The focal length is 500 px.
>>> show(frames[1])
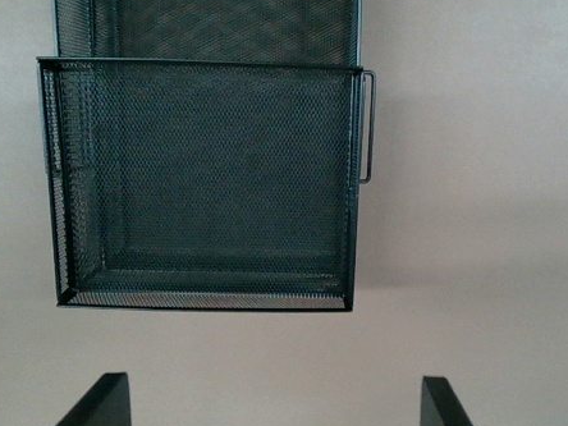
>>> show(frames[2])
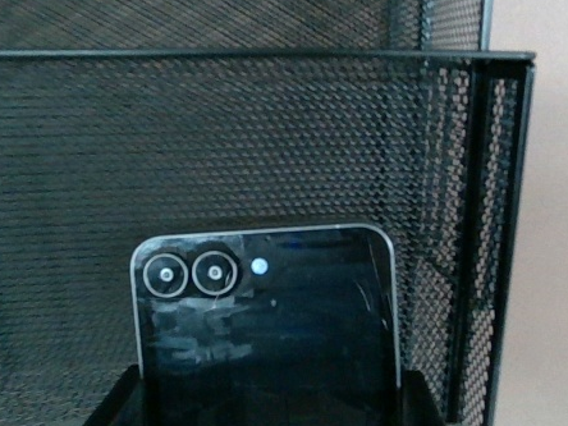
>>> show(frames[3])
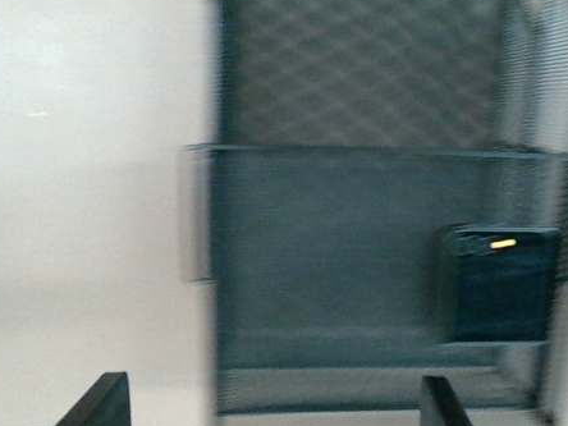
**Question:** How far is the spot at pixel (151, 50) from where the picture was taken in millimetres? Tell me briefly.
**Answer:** Somewhere near 418 mm.

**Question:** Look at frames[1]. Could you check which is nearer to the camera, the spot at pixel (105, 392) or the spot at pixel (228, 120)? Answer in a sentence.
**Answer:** The spot at pixel (105, 392) is closer.

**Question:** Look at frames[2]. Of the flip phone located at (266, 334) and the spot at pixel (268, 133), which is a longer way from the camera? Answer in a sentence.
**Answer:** I think the spot at pixel (268, 133).

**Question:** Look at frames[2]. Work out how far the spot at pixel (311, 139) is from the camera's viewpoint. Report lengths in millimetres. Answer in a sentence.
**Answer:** I'd say 281 mm.

